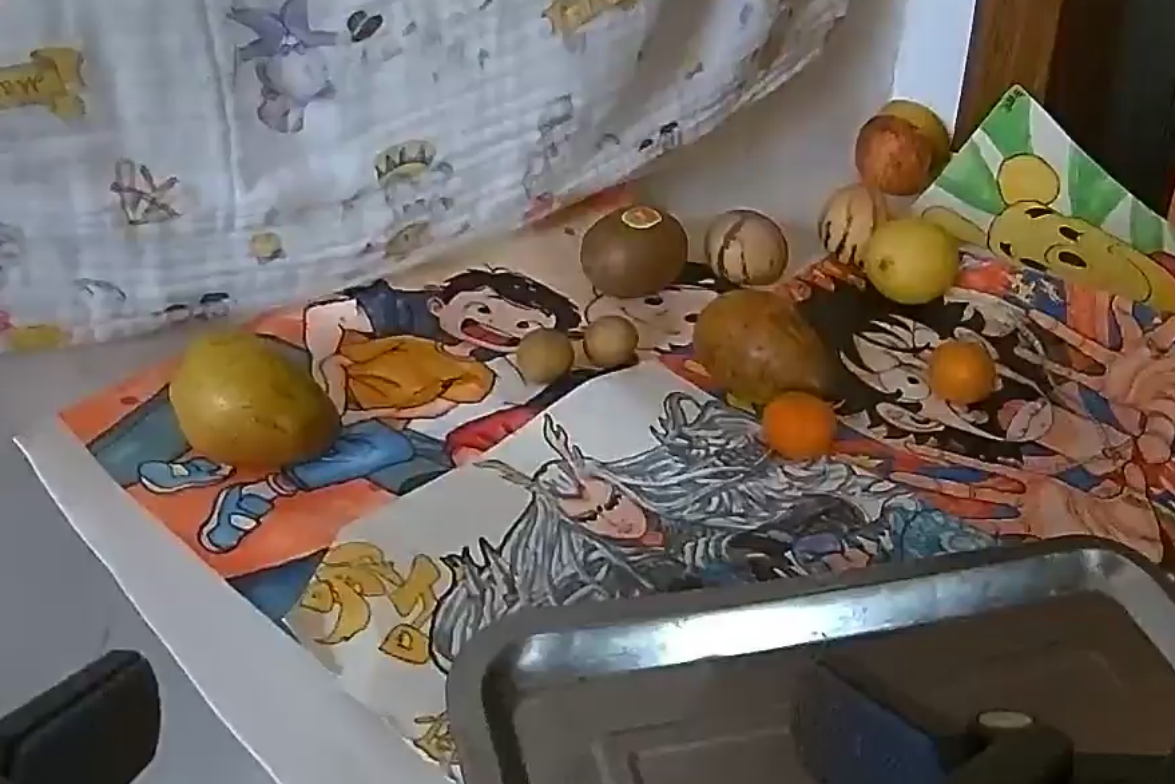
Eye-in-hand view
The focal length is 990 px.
Which would the camera see as farther away: the brown mango at x=759, y=344 or the yellow lemon at x=910, y=257?
The yellow lemon is deeper.

To pick up the yellow-green mango at x=249, y=403, how wide is it across? Give it in centimetres.
I'd say 6.0 cm.

What gripper opening do I need for the kiwi at x=632, y=250? Give it in centimetres.
Around 6.5 cm, I'd say.

open gripper how much for the brown mango at x=759, y=344? Give it in centimetres.
I'd put it at 5.1 cm.

At what distance from the camera does the empty metal tray at x=749, y=641 appear? Give it in centimetres.
I'd say 32.6 cm.

How far off is the red apple at x=900, y=145 from whoever took this picture? Give it in centimetres.
Close to 70.8 cm.

